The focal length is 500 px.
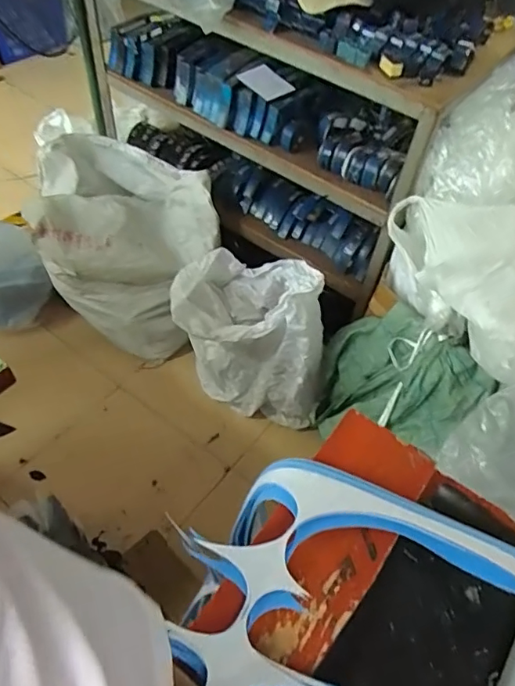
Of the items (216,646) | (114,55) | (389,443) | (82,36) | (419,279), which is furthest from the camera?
(82,36)

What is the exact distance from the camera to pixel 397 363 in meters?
1.241

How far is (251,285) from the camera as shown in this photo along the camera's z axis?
5.101 feet

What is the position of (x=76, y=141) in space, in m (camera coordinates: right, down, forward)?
(-0.541, -0.602, 1.568)

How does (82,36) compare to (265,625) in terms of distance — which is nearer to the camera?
(265,625)

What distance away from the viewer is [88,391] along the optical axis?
1.632 m

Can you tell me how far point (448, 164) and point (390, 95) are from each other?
0.198 meters

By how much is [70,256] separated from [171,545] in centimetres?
88.0

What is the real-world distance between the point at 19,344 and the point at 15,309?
4.74 inches

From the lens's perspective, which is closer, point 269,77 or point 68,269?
point 269,77

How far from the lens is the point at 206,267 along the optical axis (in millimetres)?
1508

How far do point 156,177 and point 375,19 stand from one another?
2.514 ft

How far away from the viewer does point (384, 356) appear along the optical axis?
4.253ft

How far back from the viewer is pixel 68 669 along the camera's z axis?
19.5 cm

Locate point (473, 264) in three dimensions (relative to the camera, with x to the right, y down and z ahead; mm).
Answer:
(420, -150, 962)

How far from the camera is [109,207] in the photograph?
1.551 meters

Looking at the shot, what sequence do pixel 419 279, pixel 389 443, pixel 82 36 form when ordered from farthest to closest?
1. pixel 82 36
2. pixel 419 279
3. pixel 389 443

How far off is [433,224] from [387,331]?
0.352 m

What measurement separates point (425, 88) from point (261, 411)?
1.020m

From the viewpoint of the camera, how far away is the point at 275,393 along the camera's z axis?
5.160 ft

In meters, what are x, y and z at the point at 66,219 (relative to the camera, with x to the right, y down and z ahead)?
(-0.573, -0.369, 1.568)

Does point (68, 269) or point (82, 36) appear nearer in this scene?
point (68, 269)

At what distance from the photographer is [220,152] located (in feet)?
5.573
